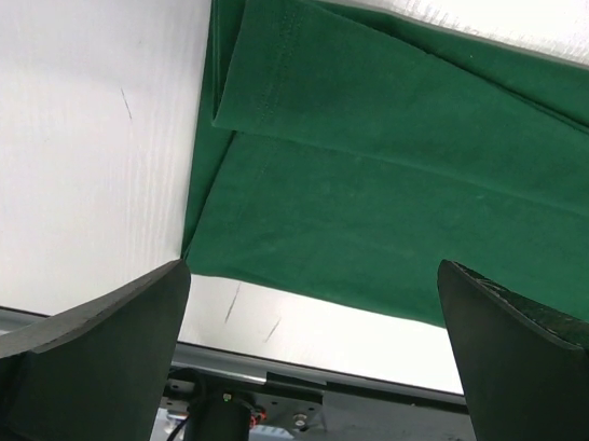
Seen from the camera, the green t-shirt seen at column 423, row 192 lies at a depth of 9.7 in.
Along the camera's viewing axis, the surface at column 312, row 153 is 9.2 in out.
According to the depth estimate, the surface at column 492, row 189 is 9.6 in from the camera.
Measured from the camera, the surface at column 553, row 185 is 9.4 in away.
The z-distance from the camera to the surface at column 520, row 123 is 8.4 in.
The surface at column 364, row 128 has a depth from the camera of 8.7 in.
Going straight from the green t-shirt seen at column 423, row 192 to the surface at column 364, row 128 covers 2.3 in.
